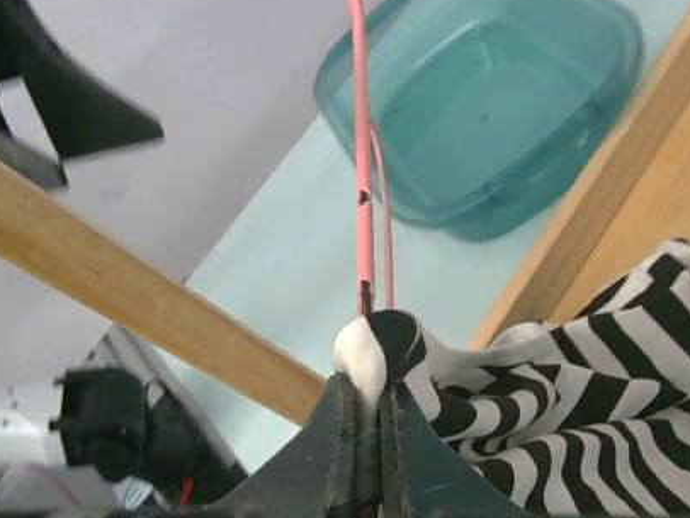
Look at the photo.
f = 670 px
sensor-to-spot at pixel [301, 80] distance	95.0 centimeters
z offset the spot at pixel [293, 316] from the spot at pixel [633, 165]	19.1 centimeters
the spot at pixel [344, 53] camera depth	77.5 centimeters
